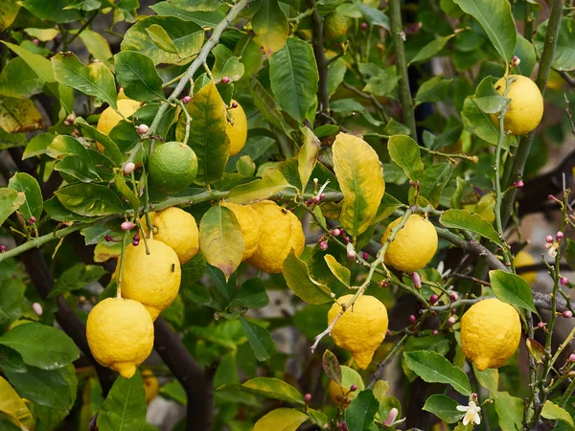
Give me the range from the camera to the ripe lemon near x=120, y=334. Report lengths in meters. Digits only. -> 1.15
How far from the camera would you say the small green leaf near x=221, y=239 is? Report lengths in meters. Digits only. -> 1.22
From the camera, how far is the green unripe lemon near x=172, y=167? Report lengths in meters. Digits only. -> 1.14
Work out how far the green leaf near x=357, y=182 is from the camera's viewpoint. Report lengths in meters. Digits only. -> 1.27
